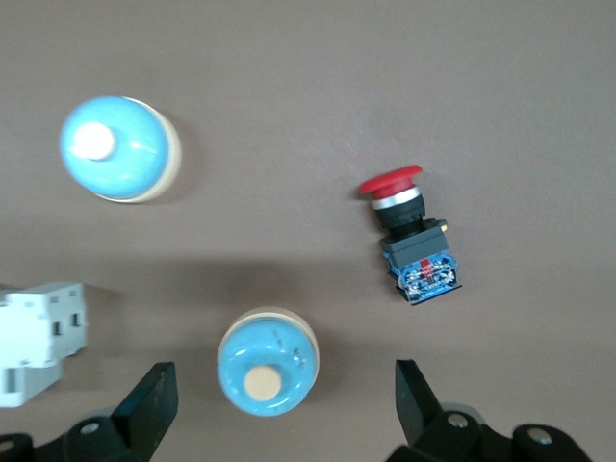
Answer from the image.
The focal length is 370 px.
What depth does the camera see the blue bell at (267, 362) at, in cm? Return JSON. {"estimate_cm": 20.8}
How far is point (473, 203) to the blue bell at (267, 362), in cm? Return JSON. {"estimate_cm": 16.2}
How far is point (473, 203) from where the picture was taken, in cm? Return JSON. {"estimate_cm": 24.1}
